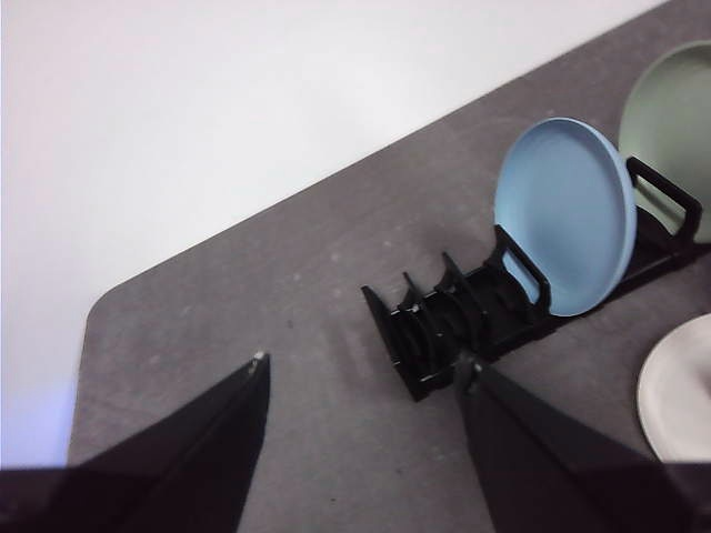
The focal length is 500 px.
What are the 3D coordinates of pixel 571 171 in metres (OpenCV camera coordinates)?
(0.210, -0.097, 0.513)

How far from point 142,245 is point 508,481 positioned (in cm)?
87.7

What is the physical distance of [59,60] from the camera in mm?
668

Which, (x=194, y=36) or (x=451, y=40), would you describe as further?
(x=451, y=40)

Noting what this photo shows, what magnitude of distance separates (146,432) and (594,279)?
0.475 metres

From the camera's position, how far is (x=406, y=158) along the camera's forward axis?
2.798 feet

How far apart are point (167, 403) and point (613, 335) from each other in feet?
1.818

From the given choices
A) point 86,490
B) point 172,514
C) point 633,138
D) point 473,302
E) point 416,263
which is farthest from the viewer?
point 416,263

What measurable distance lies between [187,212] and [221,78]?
237 millimetres

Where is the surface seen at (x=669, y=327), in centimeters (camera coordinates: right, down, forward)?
(30.8, 6.0, 51.2)

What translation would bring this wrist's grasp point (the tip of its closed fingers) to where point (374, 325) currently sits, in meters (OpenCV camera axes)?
(0.014, 0.048, 0.511)

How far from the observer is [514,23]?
2.680 ft

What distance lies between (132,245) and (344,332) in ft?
1.456

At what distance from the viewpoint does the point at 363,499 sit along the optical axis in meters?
0.506

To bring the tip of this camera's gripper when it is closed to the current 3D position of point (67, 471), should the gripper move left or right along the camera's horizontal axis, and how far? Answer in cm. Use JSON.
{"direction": "left", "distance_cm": 3.4}

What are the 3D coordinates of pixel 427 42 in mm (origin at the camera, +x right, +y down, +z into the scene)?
(99, -352, 793)

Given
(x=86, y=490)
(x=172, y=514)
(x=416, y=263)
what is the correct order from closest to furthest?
(x=86, y=490) → (x=172, y=514) → (x=416, y=263)

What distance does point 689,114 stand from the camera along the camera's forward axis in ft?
1.733

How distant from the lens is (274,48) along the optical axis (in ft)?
2.408

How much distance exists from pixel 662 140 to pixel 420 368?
1.202ft

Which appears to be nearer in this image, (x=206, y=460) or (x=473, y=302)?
(x=206, y=460)

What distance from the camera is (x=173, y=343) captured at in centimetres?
75.0

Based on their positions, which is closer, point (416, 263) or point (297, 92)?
point (416, 263)

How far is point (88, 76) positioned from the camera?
688mm

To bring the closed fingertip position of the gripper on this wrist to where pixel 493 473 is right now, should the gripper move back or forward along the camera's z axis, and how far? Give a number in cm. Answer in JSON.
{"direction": "back", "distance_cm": 2.6}

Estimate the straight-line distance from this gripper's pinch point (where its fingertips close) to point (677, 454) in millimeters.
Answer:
416

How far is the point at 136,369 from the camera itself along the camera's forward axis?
29.19 inches
